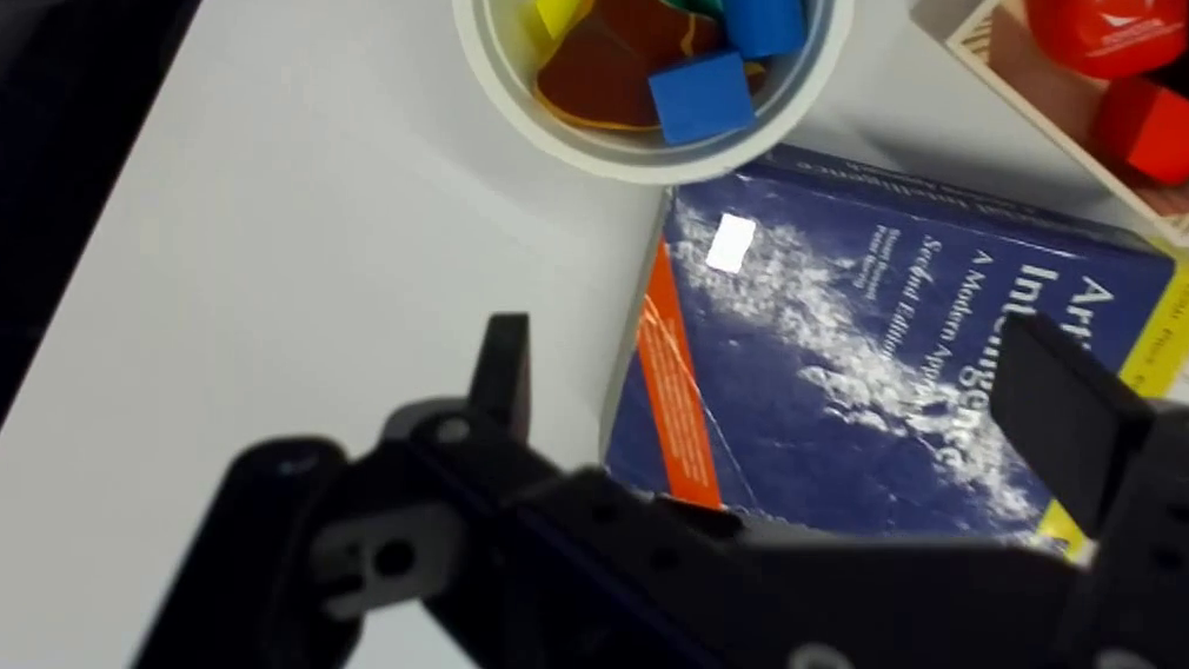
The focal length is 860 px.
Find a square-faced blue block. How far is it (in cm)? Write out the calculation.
Position in the image: (704, 105)
Edges: (656, 111), (747, 85)
Size in the image = √((747 - 656)² + (111 - 85)²) = 95 px
Real size ≈ 3.8 cm
Distance = focal length × real size / size in the image = 860 × 3.8 / 95 = 34.4 cm
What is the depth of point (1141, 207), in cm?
35.8
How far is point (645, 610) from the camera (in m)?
0.078
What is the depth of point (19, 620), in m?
0.585
